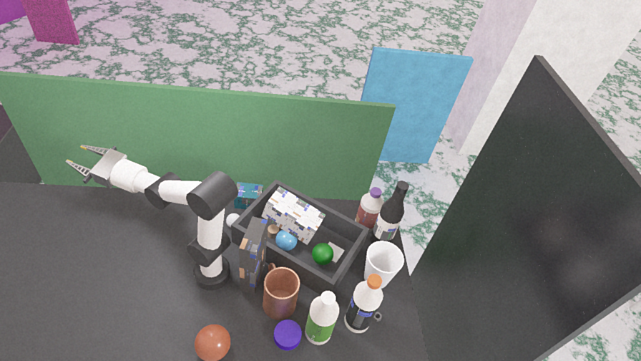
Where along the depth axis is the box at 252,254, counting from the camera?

855 mm

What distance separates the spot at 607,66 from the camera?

2268 mm

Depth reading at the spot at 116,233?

1045 mm

